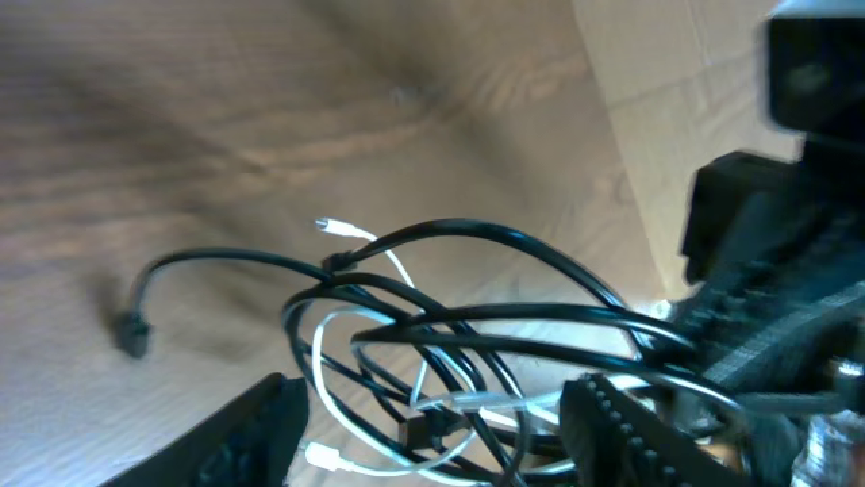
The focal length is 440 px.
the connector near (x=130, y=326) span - 23 mm
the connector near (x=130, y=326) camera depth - 233 mm
